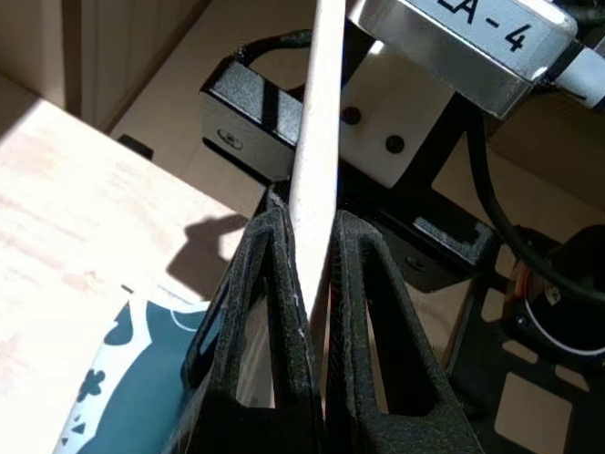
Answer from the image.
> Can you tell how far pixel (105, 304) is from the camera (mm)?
I'd say 313 mm.
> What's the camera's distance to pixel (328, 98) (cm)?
Roughly 14.0 cm.
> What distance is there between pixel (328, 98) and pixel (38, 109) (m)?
Around 0.274 m.
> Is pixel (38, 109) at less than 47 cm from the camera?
yes
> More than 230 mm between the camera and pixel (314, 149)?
no
